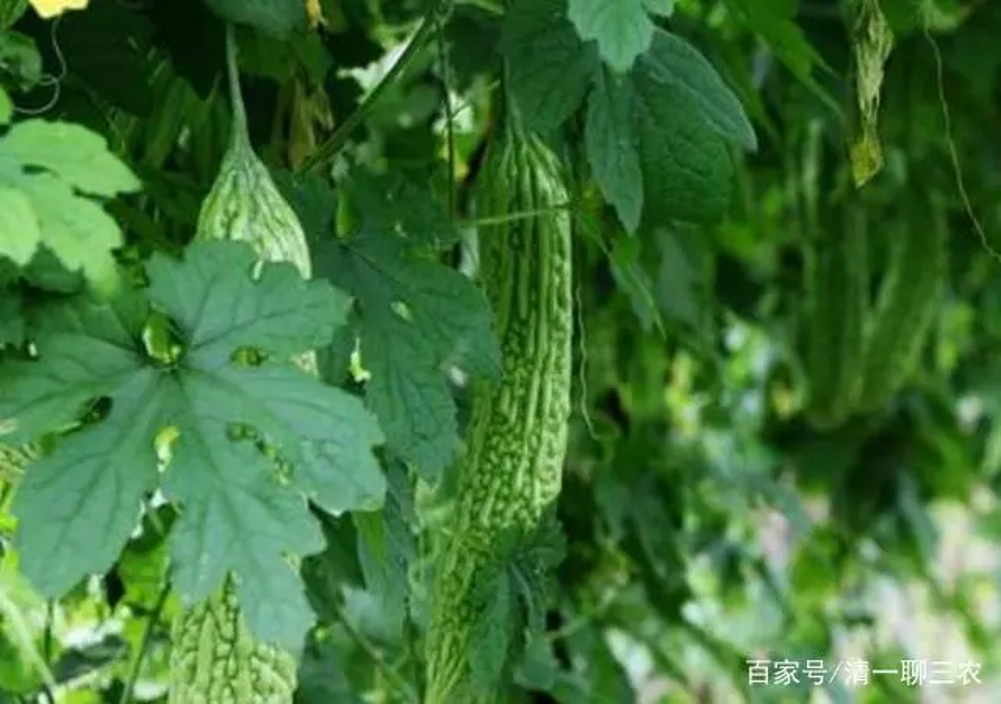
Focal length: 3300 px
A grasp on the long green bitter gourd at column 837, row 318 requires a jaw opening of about 0.05 m.
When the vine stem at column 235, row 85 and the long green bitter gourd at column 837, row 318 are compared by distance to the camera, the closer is the vine stem.
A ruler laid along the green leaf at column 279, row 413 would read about 0.18 m.
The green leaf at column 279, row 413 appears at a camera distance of 1.51 m.
